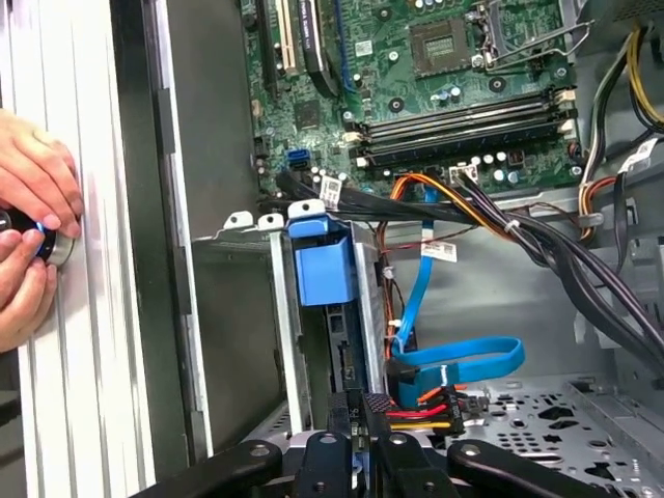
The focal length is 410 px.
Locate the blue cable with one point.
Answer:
(463, 363)

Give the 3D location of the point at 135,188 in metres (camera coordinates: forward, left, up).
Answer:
(0.192, 0.091, 0.031)

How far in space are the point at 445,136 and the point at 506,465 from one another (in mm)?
257

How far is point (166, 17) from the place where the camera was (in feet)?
0.65

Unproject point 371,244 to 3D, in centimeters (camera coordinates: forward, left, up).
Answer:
(25.0, -2.6, 0.6)

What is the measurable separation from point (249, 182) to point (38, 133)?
0.25 metres

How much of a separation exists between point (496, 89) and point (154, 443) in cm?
31.5

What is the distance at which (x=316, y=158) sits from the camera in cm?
33.3

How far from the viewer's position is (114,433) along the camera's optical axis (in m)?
0.40

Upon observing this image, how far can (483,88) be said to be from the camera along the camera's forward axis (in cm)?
30.7

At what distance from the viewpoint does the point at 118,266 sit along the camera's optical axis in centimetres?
39.9

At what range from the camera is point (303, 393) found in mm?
195

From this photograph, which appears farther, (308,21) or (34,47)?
(34,47)

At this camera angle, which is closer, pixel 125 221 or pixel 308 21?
pixel 308 21

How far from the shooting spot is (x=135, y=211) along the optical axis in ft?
0.63

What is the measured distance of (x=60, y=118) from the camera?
1.382 feet

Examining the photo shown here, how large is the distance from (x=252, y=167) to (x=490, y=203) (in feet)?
0.59

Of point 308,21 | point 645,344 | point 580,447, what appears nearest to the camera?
point 645,344
